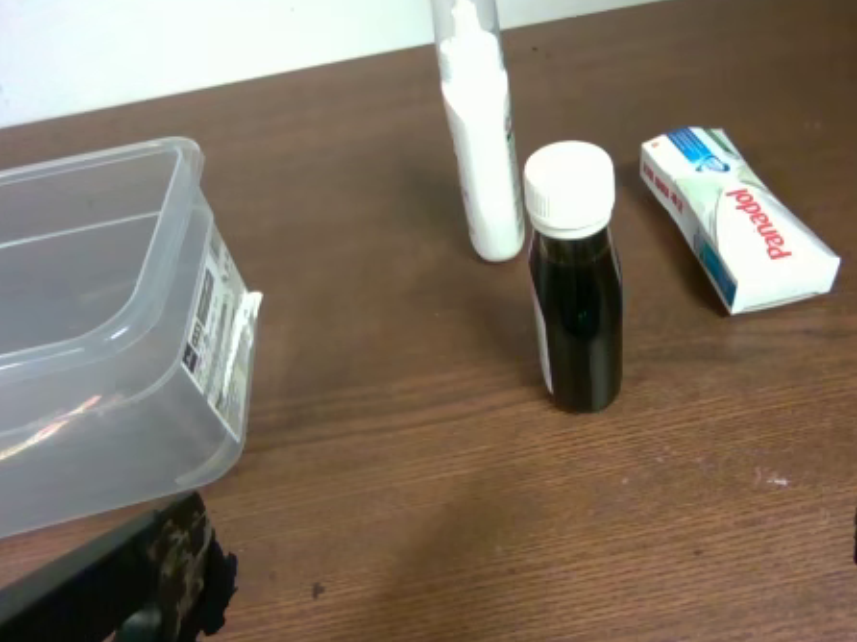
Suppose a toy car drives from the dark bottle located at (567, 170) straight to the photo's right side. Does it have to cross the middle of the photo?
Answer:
no
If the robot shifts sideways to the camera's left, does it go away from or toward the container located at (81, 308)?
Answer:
toward
